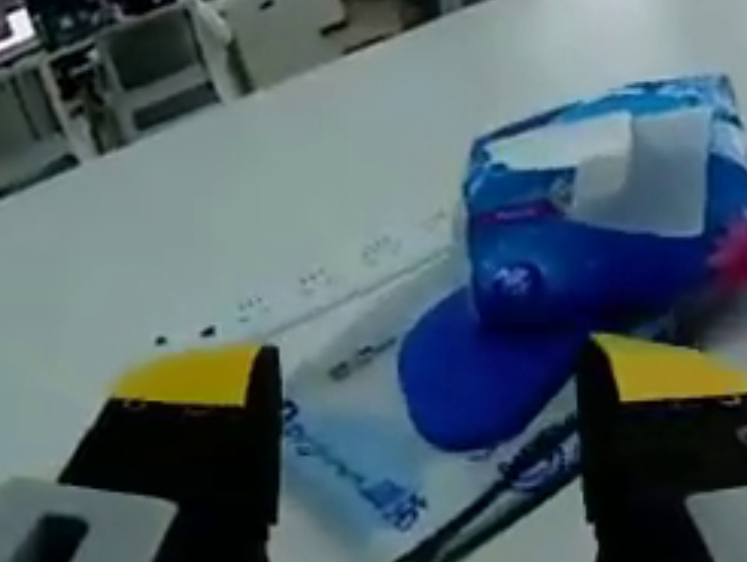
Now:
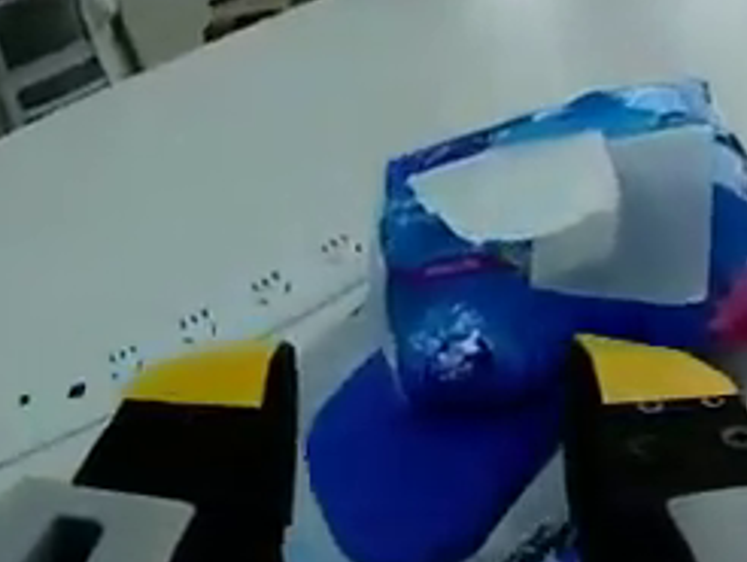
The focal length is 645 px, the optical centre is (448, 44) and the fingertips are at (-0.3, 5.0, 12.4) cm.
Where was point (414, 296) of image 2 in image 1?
[488, 231]
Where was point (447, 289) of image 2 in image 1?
[513, 228]
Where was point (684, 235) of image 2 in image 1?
[685, 190]
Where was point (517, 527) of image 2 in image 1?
[553, 411]
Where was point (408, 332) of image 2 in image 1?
[482, 258]
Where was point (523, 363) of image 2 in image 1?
[567, 284]
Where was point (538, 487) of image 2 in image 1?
[568, 389]
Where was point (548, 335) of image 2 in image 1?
[585, 263]
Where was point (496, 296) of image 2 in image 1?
[548, 233]
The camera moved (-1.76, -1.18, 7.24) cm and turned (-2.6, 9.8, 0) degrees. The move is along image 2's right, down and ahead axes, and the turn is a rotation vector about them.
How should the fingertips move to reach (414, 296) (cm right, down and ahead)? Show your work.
In image 1: (488, 231)
Lens distortion: small
Without the rotation = (488, 231) rotated by (2.6, -9.8, 0) degrees = (378, 200)
Shift in y = 200 − 296 = -96 px
Pixels from centre = 200 − 44 = 156 px
Depth = (focal length × move down − pixels from centre × move ahead) ÷ shift = (645 × (-1.18) − 156 × 7.24) ÷ (-96) = (-761.1 − 1129.44) ÷ (-96) = -1890.54 ÷ (-96) = 19.7 cm
Right of the camera ≈ -1.1 cm
Down from the camera ≈ 8.1 cm
Offset = (right, down, depth) − fingertips = (-1.1, 8.1, 19.7) − (-0.3, 5.0, 12.4) = (-0.8, 3.1, 7.3) cm
If I closed now, would that point be between the fingertips? no
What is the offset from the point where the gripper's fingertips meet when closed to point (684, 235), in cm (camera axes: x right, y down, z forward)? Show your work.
In image 1: (685, 190)
Lens distortion: large, but it mostly cancels out here
Without the rotation = (685, 190) rotated by (2.6, -9.8, 0) degrees = (565, 154)
Shift in x = 565 − 684 = -119 px
Pixels from centre = 565 − 448 = 117 px
Depth = (focal length × move right − pixels from centre × move ahead) ÷ shift = (645 × (-1.76) − 117 × 7.24) ÷ (-119) = (-1135.2 − 847.08) ÷ (-119) = -1982.28 ÷ (-119) = 16.7 cm
Right of the camera ≈ 6.6 cm
Down from the camera ≈ 5.4 cm
Offset = (right, down, depth) − fingertips = (6.6, 5.4, 16.7) − (-0.3, 5.0, 12.4) = (6.9, 0.4, 4.3) cm
If I closed now, would that point be between the fingertips? no
